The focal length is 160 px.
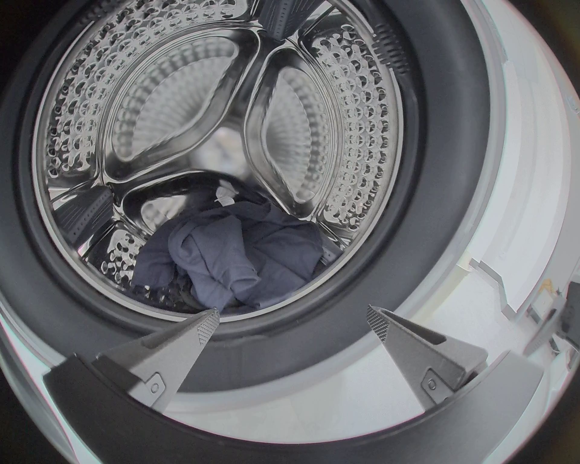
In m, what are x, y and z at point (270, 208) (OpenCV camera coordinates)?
(-0.038, -0.044, 0.298)

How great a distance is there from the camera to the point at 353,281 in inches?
5.96

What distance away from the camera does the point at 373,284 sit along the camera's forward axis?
0.13m

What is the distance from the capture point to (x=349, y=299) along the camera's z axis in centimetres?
14.4

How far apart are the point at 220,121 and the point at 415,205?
0.29 meters

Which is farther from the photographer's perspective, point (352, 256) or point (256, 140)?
point (256, 140)

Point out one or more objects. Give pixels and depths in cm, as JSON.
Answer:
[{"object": "steel drum", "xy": [181, 102], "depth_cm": 17.4}]

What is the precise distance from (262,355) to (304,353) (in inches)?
1.53

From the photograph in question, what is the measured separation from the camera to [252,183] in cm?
29.2

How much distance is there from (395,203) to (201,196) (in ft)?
1.02

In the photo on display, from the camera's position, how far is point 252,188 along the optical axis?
0.30 m

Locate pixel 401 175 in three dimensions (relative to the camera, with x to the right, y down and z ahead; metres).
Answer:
(0.103, -0.052, 0.122)

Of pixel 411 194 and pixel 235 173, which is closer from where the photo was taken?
pixel 411 194

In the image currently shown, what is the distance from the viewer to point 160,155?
20.3 cm

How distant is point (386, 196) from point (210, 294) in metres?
0.21

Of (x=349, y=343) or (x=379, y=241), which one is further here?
(x=379, y=241)

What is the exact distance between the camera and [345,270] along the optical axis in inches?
6.44

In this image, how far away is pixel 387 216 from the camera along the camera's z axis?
0.447 ft
